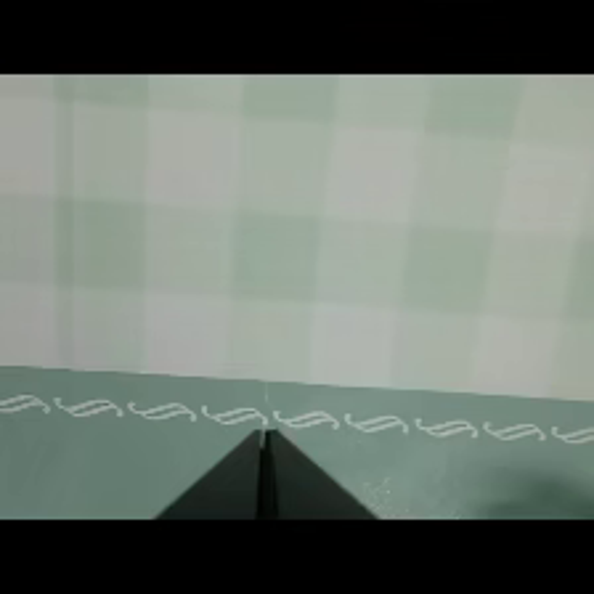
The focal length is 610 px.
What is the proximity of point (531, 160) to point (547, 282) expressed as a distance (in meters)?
0.061

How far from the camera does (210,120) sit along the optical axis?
273 mm

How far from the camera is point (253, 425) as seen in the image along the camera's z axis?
1.030ft

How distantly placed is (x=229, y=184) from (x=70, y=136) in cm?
7.4

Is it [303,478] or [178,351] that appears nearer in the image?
[303,478]

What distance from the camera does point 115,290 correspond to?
0.293m

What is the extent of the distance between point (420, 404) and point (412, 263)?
0.242ft

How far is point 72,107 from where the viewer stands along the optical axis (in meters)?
0.269

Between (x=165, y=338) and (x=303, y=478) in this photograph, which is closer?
(x=303, y=478)

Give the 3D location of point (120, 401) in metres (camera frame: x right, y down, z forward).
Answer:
(-0.069, 0.036, 0.308)

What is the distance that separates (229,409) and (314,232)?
99mm

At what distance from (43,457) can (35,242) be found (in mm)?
110

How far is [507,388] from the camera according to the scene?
12.45 inches

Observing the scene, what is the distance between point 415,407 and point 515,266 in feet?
0.281

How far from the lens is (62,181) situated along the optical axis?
27.7 cm

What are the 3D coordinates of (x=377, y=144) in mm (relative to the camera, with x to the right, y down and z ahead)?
(55, -85, 278)

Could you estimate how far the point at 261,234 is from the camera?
11.36 inches

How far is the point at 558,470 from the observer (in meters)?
0.323

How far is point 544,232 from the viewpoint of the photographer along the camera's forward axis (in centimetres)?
29.3

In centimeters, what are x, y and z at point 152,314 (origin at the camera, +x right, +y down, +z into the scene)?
(-5.1, -0.8, 29.6)
